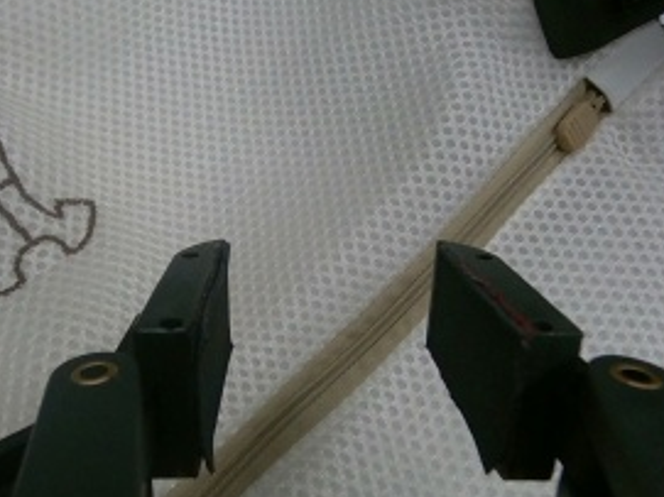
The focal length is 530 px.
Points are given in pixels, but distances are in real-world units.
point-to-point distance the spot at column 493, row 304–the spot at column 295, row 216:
0.107 m.
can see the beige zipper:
Yes.
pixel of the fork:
Can't see any fork.
